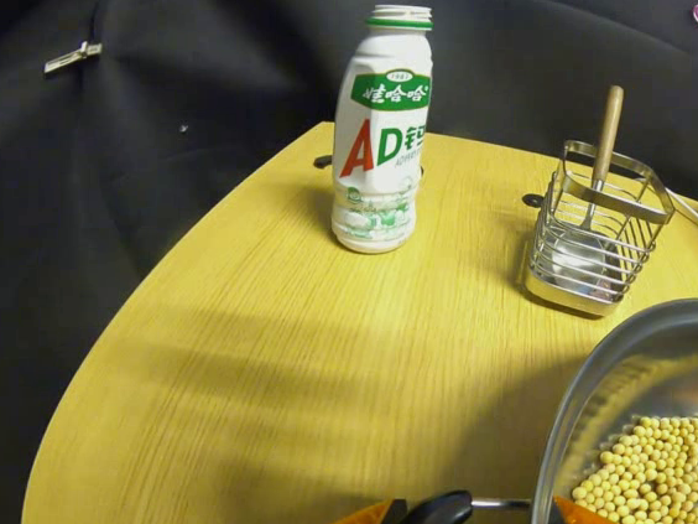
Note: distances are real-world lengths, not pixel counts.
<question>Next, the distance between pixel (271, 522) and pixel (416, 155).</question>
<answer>24.1 centimetres</answer>
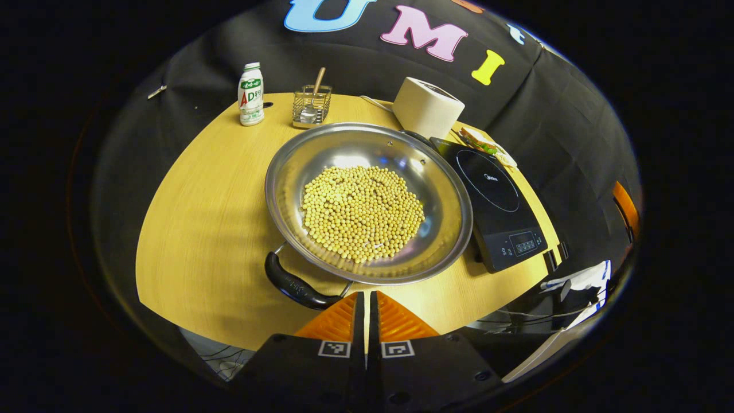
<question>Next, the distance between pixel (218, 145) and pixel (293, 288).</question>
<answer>38.2 centimetres</answer>
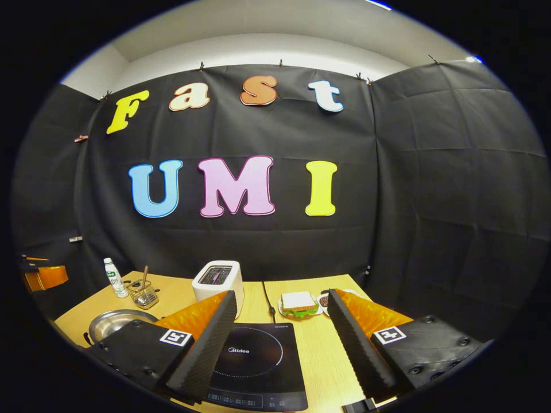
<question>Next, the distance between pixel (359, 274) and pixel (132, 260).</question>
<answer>136.3 centimetres</answer>
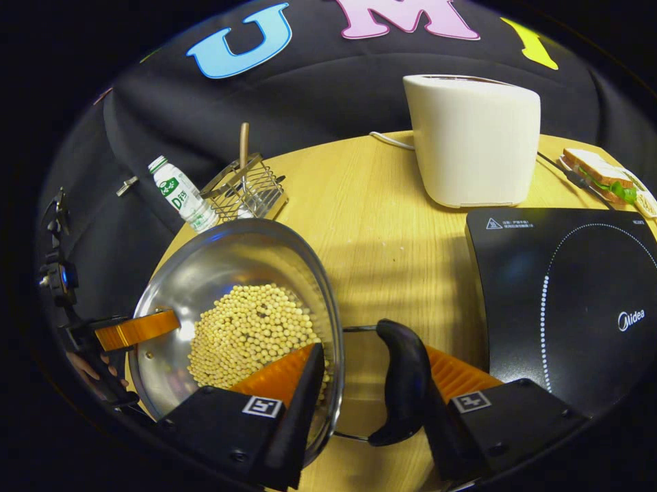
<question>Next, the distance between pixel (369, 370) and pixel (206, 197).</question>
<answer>30.0 centimetres</answer>
